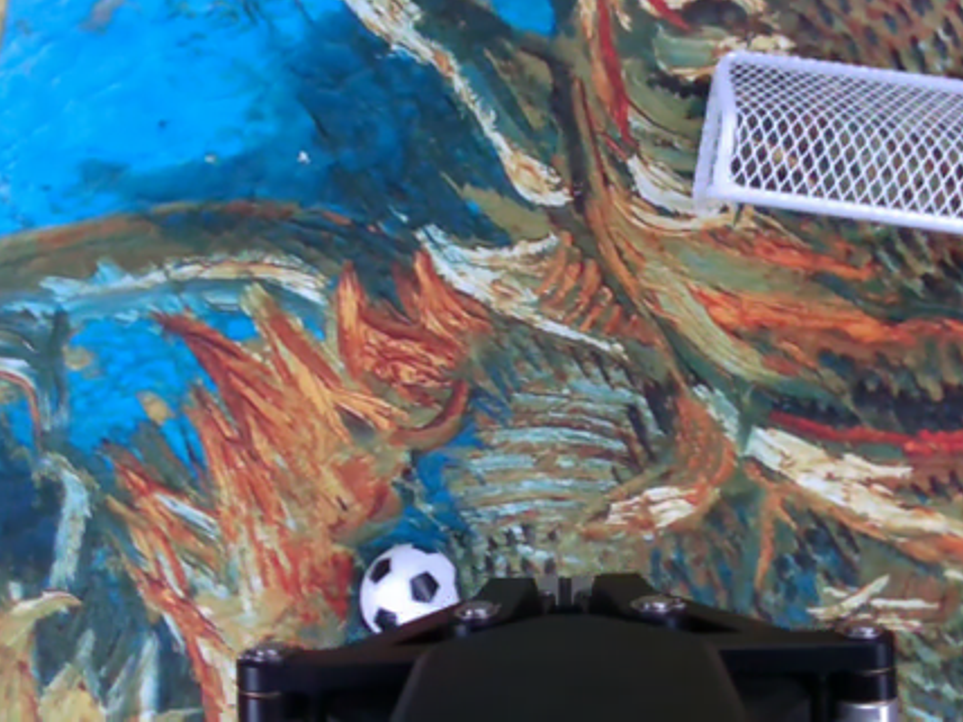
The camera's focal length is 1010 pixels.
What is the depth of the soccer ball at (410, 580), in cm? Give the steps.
Physical size ≈ 3.4 cm
Endpoints: (361, 600), (450, 564)
Size in the image = √((450 - 361)² + (600 - 564)²) = 96 px
Depth = focal length · physical size / size in the image = 1010 · 3.4 / 96 = 35.8 cm
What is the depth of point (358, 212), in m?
0.389
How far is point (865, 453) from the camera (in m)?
0.384
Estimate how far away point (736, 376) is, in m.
0.385
